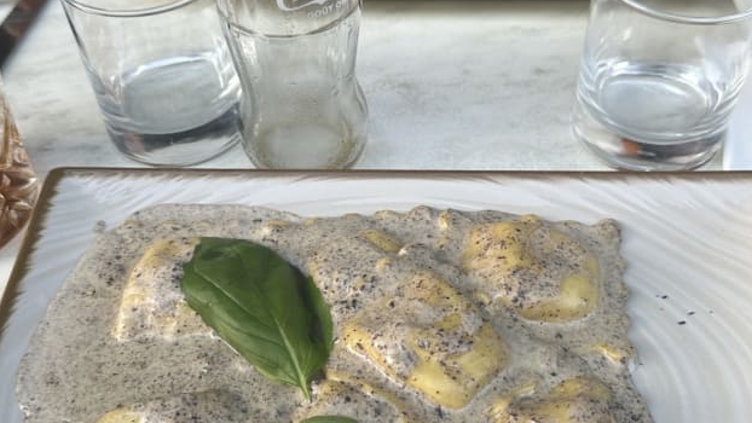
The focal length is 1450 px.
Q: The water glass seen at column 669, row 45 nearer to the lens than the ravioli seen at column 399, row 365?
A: No.
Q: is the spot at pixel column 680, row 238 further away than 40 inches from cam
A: No.
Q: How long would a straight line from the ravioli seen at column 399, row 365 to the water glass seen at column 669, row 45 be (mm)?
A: 214 millimeters.
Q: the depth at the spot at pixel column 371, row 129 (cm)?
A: 62 centimeters.
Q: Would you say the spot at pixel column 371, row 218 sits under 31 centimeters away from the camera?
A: No.
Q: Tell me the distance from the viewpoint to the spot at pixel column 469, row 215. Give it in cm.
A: 54 centimeters.
